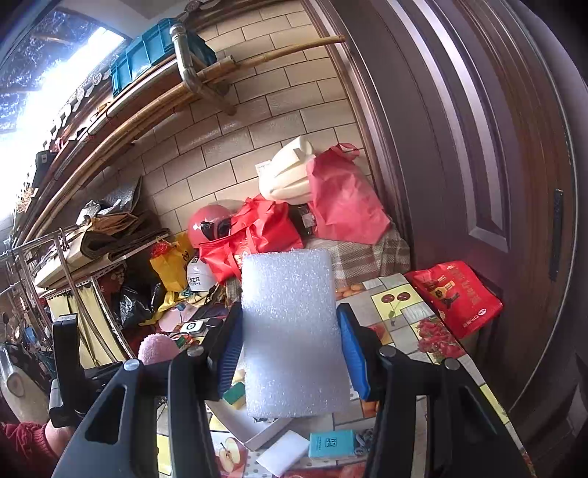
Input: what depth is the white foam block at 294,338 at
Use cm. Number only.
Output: 11.2
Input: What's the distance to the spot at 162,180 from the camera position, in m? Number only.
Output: 1.089
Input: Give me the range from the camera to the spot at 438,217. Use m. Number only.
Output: 0.686
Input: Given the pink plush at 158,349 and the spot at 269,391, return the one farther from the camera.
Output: pink plush at 158,349
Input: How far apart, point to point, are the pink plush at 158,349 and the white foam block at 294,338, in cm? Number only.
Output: 19.6
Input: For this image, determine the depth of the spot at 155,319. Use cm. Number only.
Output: 102.6
